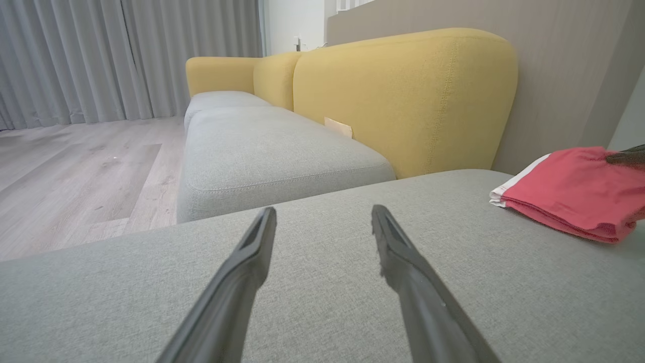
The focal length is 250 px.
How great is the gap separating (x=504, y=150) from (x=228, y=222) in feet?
2.723

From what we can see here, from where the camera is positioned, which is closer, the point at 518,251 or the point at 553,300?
the point at 553,300

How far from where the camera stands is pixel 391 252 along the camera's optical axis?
0.261 ft

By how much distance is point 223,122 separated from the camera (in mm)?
977

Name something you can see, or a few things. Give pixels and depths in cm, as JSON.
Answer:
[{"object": "garment", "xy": [570, 191], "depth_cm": 32.0}, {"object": "yellow backrest", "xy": [402, 95], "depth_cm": 69.2}]

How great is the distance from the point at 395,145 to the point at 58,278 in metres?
0.739

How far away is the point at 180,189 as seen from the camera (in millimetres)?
560

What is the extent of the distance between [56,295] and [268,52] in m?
3.305

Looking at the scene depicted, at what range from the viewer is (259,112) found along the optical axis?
1.188 m

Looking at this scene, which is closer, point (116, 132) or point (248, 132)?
point (248, 132)

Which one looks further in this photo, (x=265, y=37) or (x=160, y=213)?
(x=265, y=37)

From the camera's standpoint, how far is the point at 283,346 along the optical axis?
0.556 ft

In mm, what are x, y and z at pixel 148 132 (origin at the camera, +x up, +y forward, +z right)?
(592, 2387, -1719)

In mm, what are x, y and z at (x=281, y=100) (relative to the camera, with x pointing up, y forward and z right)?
(625, 1665, -280)

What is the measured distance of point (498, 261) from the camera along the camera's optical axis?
253 mm

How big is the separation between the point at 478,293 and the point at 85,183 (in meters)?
1.811

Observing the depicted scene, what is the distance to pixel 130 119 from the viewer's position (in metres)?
2.964

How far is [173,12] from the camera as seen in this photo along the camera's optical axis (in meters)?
2.757
